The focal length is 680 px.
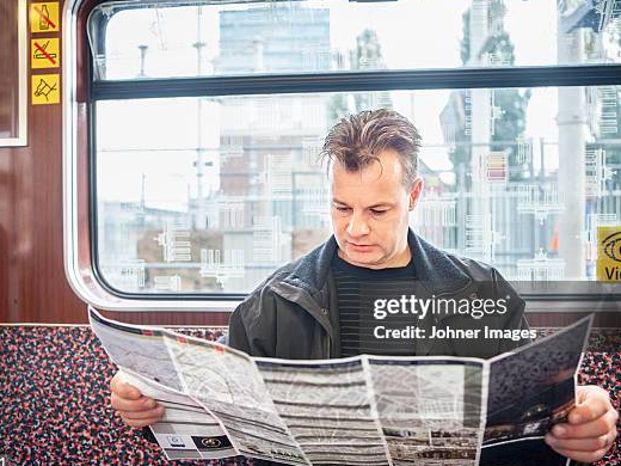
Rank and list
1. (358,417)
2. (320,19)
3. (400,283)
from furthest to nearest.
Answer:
(320,19)
(400,283)
(358,417)

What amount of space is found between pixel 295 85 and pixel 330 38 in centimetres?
20

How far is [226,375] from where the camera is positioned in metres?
1.71

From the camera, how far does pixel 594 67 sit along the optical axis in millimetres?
2242

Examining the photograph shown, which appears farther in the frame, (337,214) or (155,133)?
(155,133)

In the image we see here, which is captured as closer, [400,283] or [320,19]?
[400,283]

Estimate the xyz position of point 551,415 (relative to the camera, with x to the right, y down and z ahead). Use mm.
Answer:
(579, 439, 1659)

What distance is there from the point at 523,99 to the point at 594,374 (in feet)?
2.99

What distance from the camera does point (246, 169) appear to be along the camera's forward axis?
2.41 m

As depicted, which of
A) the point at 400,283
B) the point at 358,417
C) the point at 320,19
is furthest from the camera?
the point at 320,19

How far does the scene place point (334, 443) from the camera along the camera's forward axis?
69.1 inches

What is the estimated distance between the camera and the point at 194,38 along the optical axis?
8.03 feet

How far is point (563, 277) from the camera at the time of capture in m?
2.20

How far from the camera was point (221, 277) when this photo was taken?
244 cm

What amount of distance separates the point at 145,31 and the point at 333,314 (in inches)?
50.6

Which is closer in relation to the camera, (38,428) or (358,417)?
(358,417)

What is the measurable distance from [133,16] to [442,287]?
149 centimetres

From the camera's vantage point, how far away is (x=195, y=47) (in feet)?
8.01

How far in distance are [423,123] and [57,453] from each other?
5.75 feet

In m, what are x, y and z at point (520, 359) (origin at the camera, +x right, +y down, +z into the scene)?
(0.47, 0.28, 1.54)

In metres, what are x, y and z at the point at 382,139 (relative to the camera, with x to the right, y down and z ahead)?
(0.22, -0.28, 2.06)

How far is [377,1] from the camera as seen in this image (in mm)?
2327

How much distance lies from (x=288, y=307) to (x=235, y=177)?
24.2 inches
